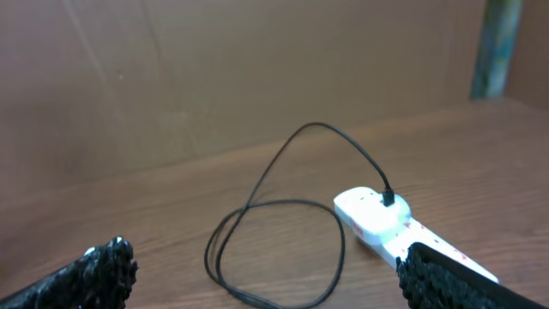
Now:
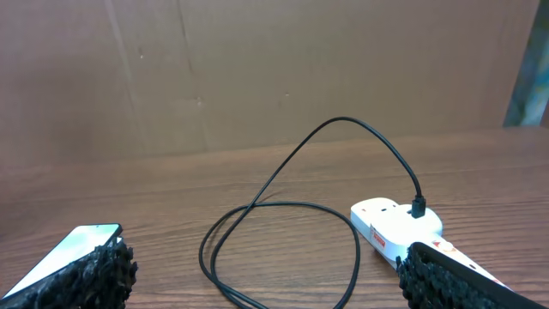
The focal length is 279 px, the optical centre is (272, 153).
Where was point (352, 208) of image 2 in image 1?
[335, 200]
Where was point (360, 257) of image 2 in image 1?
[345, 244]
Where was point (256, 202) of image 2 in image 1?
[249, 204]
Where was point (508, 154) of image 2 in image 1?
[472, 128]
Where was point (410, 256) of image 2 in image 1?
on the gripper
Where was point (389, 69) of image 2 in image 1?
[358, 60]
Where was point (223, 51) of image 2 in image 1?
[199, 62]
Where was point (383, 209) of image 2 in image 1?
[362, 198]
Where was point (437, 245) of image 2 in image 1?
[408, 226]
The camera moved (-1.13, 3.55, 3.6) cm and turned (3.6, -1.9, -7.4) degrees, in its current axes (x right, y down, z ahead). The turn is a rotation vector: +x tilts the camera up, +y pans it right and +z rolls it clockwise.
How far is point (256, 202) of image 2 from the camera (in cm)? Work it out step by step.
Same point in image 1: (249, 204)
Lens distortion: small
With the camera's turn undone = (249, 204) rotated by (-3.6, 1.9, 7.4) degrees = (250, 219)
Parallax in y = 219 − 202 = 17 px
Pixels from centre = 219 − 153 = 66 px
Depth = (focal length × move down − pixels from centre × move ahead) ÷ parallax = (279 × 3.55 − 66 × 3.6) ÷ 17 = (990.45 − 237.6) ÷ 17 = 752.85 ÷ 17 = 44.3 cm
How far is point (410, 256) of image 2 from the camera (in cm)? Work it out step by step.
Same point in image 1: it moves with the camera, so can't triangulate
Estimated depth ≈ 9.3 cm
